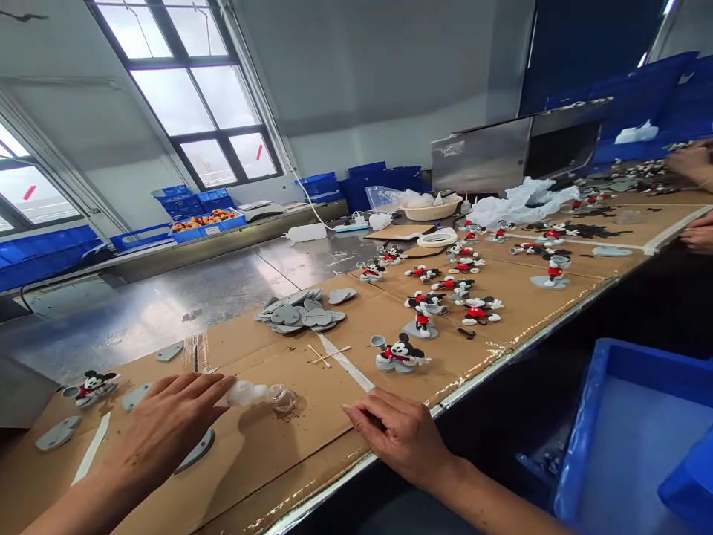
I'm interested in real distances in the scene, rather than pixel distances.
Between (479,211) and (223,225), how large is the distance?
1167 millimetres

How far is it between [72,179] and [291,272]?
10.633ft

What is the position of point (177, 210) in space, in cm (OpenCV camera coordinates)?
(-204.8, -86.5, 236.7)

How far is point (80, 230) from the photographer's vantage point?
109.0 cm

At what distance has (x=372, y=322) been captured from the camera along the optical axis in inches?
18.07

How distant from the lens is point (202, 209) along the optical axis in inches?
99.01

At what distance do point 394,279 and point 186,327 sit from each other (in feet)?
1.854

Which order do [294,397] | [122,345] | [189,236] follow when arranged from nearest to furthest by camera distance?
1. [294,397]
2. [122,345]
3. [189,236]

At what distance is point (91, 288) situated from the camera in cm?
95.9

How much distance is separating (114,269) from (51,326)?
51.0 centimetres

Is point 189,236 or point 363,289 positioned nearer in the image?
point 363,289

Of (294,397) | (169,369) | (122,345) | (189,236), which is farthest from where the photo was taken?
(189,236)

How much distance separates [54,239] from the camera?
3.225 ft

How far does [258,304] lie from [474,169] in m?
1.132

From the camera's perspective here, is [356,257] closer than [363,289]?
No

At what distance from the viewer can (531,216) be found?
853mm

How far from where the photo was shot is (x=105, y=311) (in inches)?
39.73

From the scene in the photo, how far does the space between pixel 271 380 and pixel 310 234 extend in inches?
33.11

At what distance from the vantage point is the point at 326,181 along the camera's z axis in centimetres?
331.4

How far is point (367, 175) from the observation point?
3396 mm

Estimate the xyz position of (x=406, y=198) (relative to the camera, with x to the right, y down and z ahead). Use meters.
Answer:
(0.213, -0.407, 1.077)

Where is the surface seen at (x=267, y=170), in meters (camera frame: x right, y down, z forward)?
(-1.231, -1.781, 3.040)
